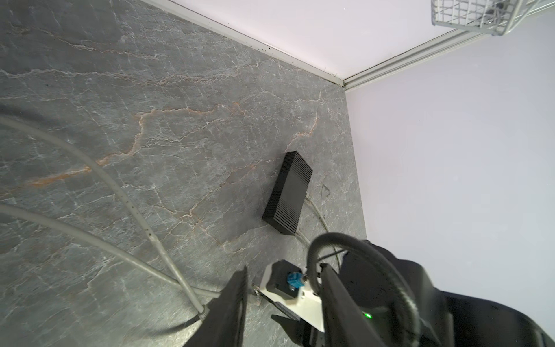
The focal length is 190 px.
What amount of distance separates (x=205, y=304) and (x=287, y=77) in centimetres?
41.8

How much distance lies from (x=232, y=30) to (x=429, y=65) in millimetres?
578

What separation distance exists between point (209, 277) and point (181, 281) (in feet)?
0.195

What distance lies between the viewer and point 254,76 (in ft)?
1.192

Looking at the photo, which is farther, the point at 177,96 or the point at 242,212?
the point at 242,212

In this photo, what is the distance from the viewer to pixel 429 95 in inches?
23.09

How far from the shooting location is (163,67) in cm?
24.8

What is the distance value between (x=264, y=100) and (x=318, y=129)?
0.629 ft

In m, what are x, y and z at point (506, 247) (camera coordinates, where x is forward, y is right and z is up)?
(0.528, 0.610, -0.195)

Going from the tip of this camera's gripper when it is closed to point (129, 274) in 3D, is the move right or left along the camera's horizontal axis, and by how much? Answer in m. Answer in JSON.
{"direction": "left", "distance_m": 0.157}

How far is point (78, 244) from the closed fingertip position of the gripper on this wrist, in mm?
205

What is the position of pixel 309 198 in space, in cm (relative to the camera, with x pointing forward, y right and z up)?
(43.9, 6.3, -5.9)

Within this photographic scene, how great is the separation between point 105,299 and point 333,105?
60.3 centimetres

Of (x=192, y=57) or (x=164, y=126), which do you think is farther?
(x=192, y=57)

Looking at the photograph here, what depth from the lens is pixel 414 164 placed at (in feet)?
2.080

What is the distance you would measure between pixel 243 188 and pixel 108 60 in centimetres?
21.7

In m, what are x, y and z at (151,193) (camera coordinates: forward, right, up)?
(0.225, -0.149, -0.024)

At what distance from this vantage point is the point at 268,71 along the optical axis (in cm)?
39.4

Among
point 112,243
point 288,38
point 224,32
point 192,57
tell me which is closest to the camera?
point 112,243

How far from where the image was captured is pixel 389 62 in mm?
621

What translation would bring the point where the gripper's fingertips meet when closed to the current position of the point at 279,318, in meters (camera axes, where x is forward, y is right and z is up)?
(0.186, -0.001, -0.148)

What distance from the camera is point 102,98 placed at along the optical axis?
0.202 metres

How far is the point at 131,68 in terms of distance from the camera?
22.3cm

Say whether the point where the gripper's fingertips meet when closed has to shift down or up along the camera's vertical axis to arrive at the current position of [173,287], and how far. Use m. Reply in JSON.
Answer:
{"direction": "down", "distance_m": 0.079}

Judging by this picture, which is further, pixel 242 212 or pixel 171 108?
pixel 242 212

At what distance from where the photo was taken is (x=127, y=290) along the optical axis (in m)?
0.201

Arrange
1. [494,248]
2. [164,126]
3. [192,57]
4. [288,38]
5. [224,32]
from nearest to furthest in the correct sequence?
[164,126] → [192,57] → [224,32] → [288,38] → [494,248]
